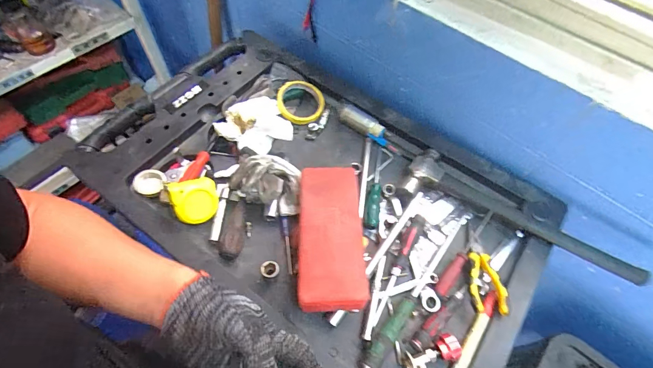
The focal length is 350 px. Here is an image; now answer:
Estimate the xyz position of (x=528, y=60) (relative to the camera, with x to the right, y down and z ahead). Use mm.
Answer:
(301, -184, 516)

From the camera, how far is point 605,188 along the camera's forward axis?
53.7 cm

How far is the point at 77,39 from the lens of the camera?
90.7cm

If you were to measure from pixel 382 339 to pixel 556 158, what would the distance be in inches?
15.71

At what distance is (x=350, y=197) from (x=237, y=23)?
0.729 meters

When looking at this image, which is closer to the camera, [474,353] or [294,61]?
[474,353]

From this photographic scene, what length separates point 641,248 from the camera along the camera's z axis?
554 mm

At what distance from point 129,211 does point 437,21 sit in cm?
58.9

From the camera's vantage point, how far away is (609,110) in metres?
0.470

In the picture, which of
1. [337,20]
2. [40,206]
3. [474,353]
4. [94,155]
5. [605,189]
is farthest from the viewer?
[337,20]

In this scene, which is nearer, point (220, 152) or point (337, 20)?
point (220, 152)

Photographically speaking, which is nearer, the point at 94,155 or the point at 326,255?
the point at 326,255

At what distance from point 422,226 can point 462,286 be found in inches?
4.27

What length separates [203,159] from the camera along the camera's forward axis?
611 mm

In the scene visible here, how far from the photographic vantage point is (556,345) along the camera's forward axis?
0.651m

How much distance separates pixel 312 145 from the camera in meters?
0.668

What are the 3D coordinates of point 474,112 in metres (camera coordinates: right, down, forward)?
(0.262, -0.126, 0.611)

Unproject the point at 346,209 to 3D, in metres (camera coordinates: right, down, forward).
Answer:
(0.030, 0.039, 0.533)

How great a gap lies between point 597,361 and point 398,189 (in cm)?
49.6

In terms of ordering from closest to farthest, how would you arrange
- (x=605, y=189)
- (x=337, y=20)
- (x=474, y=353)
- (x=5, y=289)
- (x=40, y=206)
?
1. (x=5, y=289)
2. (x=40, y=206)
3. (x=474, y=353)
4. (x=605, y=189)
5. (x=337, y=20)

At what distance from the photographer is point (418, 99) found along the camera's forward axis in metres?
0.679

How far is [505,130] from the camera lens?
589 millimetres

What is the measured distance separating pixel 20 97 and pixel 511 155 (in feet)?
4.613
